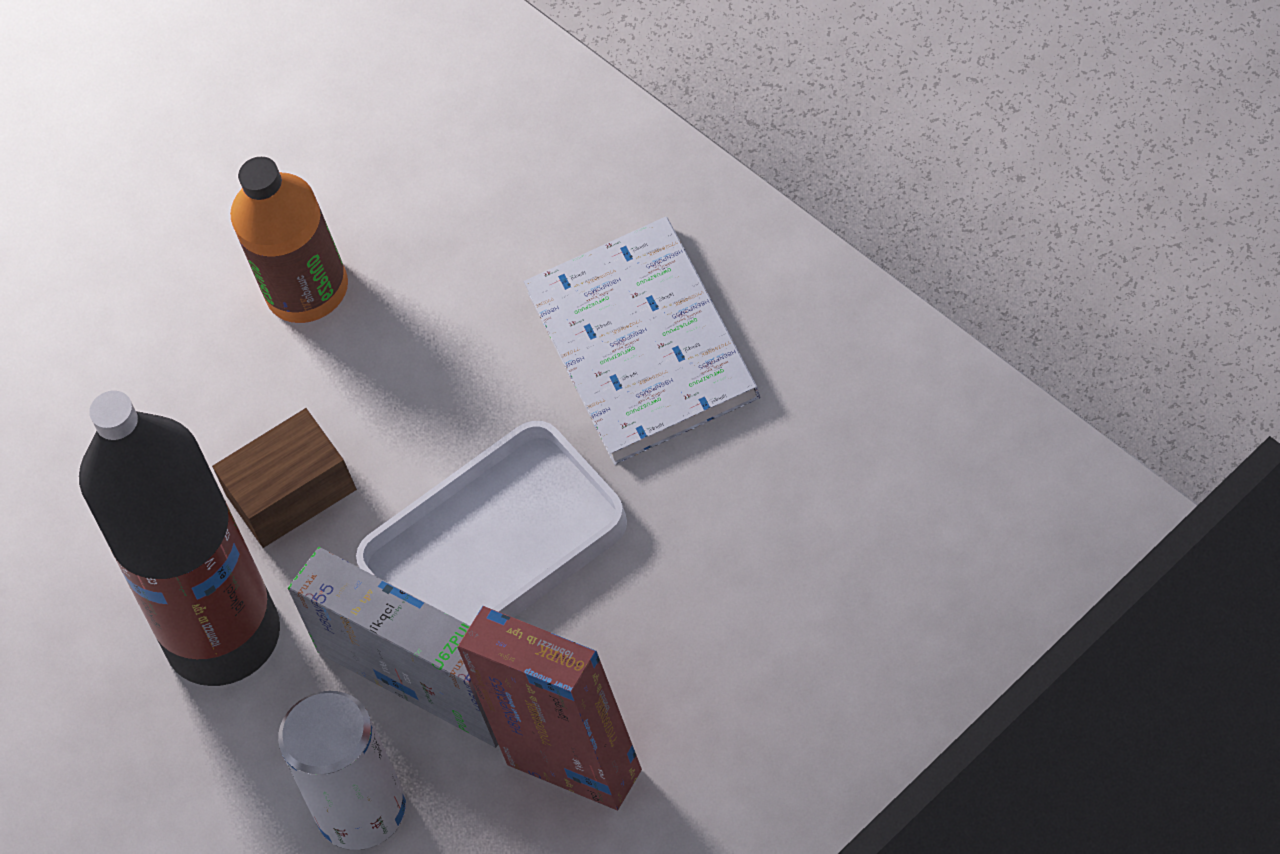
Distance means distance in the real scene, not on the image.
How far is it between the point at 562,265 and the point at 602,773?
46.1cm

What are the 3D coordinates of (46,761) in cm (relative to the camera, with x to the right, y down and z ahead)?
(-43.0, 24.3, 399.7)

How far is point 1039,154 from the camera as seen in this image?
4.958m

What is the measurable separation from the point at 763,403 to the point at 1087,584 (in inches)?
11.51

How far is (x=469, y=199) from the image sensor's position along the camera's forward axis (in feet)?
13.760

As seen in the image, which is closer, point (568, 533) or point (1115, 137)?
point (568, 533)

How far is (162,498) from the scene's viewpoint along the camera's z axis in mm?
3806

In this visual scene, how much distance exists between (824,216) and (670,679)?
43.33 inches

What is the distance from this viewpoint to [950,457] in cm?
399.4

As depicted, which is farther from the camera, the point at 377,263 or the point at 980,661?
the point at 377,263

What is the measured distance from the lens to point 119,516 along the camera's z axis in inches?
150.07

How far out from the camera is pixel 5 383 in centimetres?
418.2

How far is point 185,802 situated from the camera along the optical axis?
155.82 inches

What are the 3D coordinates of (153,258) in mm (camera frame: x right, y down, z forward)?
(-372, -129, 4219)

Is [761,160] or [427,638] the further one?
[761,160]

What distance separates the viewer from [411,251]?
417.8 cm

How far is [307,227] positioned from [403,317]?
0.117 m
